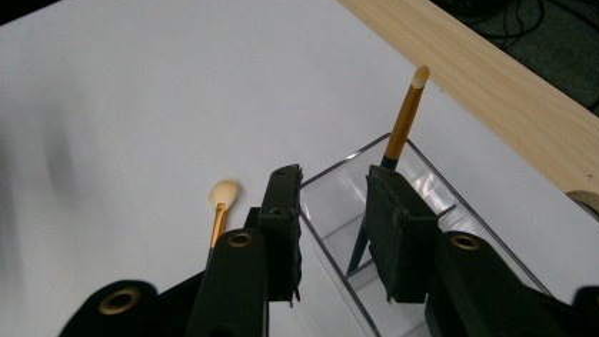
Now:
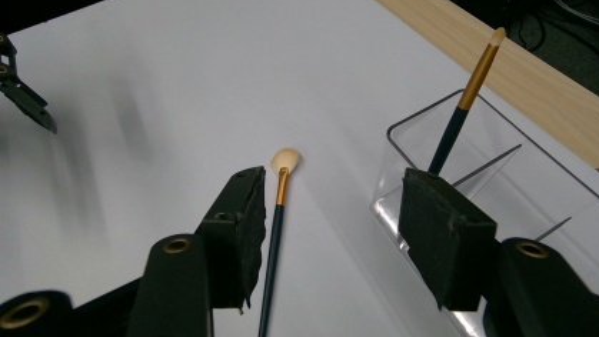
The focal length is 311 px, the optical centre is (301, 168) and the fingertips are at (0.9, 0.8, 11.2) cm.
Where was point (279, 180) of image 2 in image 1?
[215, 218]
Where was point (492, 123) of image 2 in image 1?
[422, 176]
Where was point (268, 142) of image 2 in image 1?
[205, 180]
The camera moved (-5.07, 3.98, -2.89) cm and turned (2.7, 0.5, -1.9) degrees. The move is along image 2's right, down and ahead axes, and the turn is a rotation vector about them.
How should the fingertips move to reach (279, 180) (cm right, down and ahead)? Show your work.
Match in image 1: (215, 218)
Lens distortion: small
Without the rotation = (215, 218) rotated by (-2.7, -0.5, 1.9) degrees = (209, 230)
Parallax in x = 209 - 279 = -70 px
Pixels from centre = 209 - 301 = -92 px
Depth = (focal length · move right - pixels from centre · move ahead) / parallax = (311 · (-5.07) - (-92) · (-2.89)) / (-70) = (-1576.77 - 265.88) / (-70) = -1842.65 / (-70) = 26.3 cm
Right of the camera = (x - centre x) · depth / focal length = (279 - 301) · 26.3 / 311 = -1.9 cm
Down from the camera = (y - centre y) · depth / focal length = (180 - 168) · 26.3 / 311 = 1.0 cm
Offset = (right, down, depth) - fingertips = (-1.9, 1.0, 26.3) - (0.9, 0.8, 11.2) = (-2.8, 0.2, 15.1) cm
Would closing now pinch that exact spot? no
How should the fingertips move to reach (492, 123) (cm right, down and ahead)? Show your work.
Match in image 1: (422, 176)
Lens distortion: small
Without the rotation = (422, 176) rotated by (-2.7, -0.5, 1.9) degrees = (419, 195)
Parallax in x = 419 - 492 = -73 px
Pixels from centre = 419 - 301 = 118 px
Depth = (focal length · move right - pixels from centre · move ahead) / parallax = (311 · (-5.07) - 118 · (-2.89)) / (-73) = (-1576.77 - (-341.02)) / (-73) = -1235.75 / (-73) = 16.9 cm
Right of the camera = (x - centre x) · depth / focal length = (492 - 301) · 16.9 / 311 = 10.4 cm
Down from the camera = (y - centre y) · depth / focal length = (123 - 168) · 16.9 / 311 = -2.4 cm
Offset = (right, down, depth) - fingertips = (10.4, -2.4, 16.9) - (0.9, 0.8, 11.2) = (9.5, -3.2, 5.7) cm
Would closing now pinch that exact spot? no
